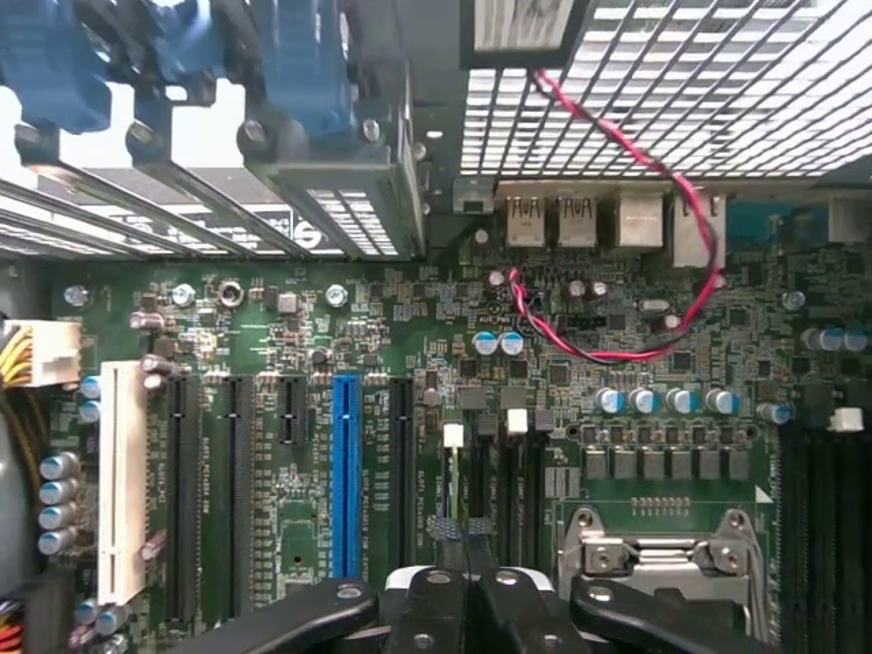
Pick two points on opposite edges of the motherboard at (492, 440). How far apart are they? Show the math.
Actual size ≈ 27.6 cm
Edge pixels: (53, 448), (777, 436)
Apparent size = √((777 − 53)² + (448 − 436)²) = 724 px
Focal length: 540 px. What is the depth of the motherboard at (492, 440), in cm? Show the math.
Depth = focal length × actual size ÷ apparent size = 540 × 27.6 ÷ 724 = 20.6 cm
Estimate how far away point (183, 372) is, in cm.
20.3
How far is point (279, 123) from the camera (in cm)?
9.3
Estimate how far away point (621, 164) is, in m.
0.157
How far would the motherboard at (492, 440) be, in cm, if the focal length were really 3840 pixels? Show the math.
Depth = focal length × actual size ÷ apparent size = 3840 × 27.6 ÷ 724 = 146.4 cm
